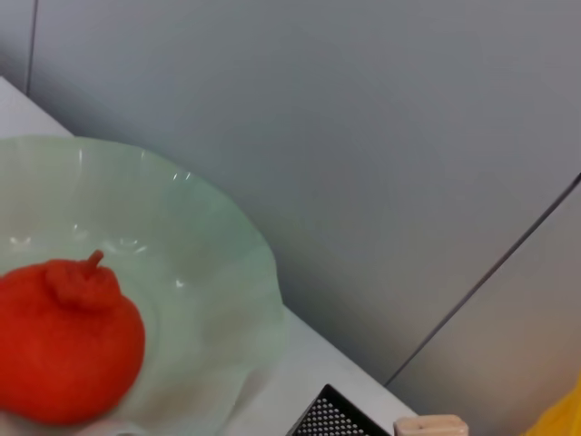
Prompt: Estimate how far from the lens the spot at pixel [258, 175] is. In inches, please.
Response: 15.8 inches

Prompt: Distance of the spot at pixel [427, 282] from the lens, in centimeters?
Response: 37.1 centimeters

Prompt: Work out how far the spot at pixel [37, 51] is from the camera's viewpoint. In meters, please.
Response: 0.459 meters

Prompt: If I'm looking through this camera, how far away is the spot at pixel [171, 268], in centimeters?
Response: 37.1 centimeters

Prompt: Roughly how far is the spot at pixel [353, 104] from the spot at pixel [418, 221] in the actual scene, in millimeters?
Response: 85 millimeters

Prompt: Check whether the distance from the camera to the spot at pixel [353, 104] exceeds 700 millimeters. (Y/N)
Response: N

